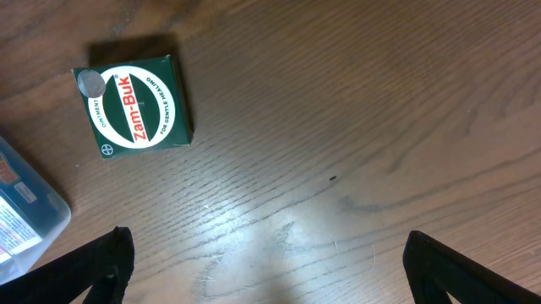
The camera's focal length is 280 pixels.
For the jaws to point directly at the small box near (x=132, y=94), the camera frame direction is up.
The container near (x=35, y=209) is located 20.3 centimetres from the end effector's fingertips.
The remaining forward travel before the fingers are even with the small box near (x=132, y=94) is 10.3 centimetres.
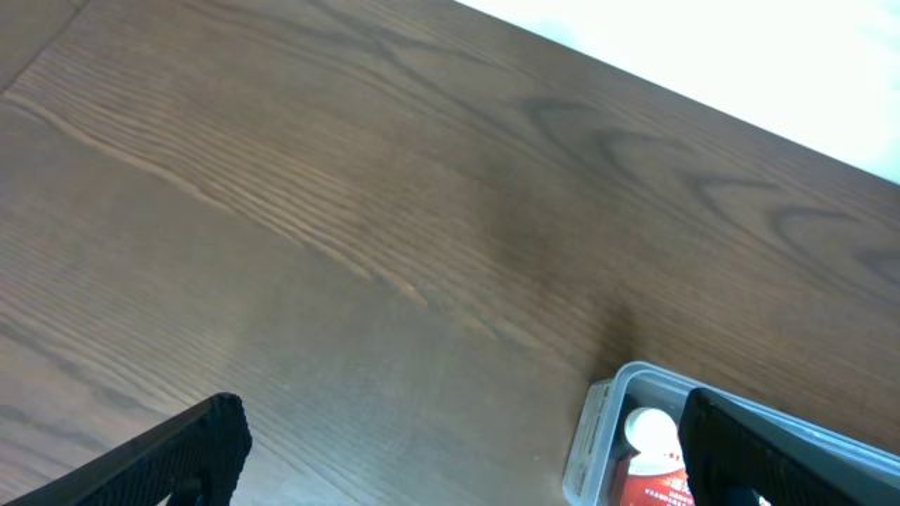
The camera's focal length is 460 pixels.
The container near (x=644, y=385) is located 30.2 centimetres from the end effector's fingertips.
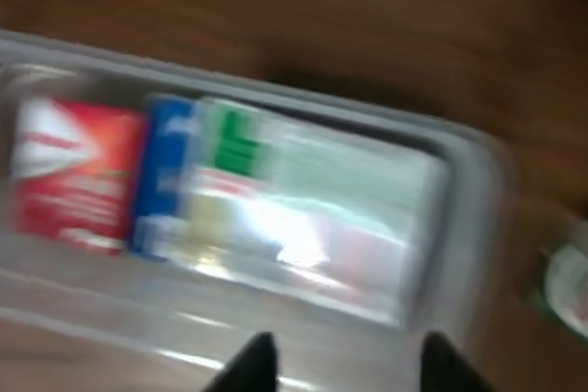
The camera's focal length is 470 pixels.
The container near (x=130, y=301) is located 25.5 centimetres from the end effector's fingertips.
